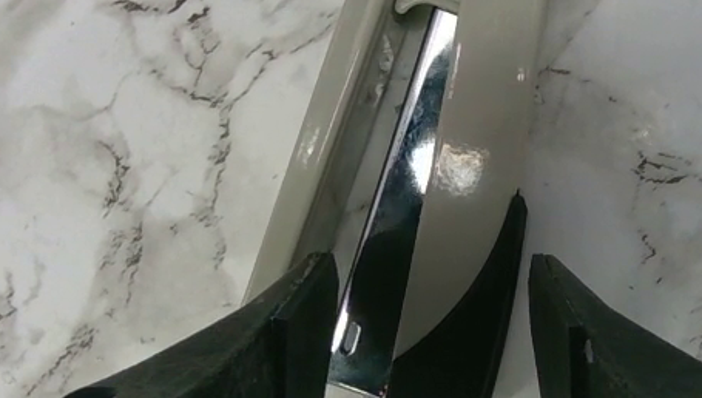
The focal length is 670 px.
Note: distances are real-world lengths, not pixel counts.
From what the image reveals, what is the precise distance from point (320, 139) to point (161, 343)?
0.288 ft

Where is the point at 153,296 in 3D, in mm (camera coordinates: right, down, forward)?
(-56, 28, 207)

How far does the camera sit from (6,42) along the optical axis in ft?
0.71

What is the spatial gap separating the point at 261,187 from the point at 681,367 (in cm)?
13.5

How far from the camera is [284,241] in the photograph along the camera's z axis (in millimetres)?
164

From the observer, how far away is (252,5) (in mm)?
191

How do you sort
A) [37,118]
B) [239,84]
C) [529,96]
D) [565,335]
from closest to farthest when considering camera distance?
1. [565,335]
2. [529,96]
3. [239,84]
4. [37,118]

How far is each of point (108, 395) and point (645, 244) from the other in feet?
0.43

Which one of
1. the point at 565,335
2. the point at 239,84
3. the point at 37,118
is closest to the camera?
the point at 565,335

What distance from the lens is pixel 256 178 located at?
0.19 m

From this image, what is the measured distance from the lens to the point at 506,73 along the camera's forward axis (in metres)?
0.15

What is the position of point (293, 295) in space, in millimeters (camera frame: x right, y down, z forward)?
(-9, 16, 118)

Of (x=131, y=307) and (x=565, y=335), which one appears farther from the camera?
(x=131, y=307)

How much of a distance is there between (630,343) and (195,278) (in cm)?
14.1

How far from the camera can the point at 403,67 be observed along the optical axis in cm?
16.3

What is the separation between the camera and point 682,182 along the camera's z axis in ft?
0.52

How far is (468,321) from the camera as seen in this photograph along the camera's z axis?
0.506ft

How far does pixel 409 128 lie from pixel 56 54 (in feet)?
0.38

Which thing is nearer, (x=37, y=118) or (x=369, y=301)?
(x=369, y=301)

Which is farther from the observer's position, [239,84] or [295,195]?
[239,84]

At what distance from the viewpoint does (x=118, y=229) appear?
0.685ft

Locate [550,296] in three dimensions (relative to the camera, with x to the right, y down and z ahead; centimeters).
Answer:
(3.4, 1.7, 11.1)

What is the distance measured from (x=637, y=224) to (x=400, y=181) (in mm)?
62
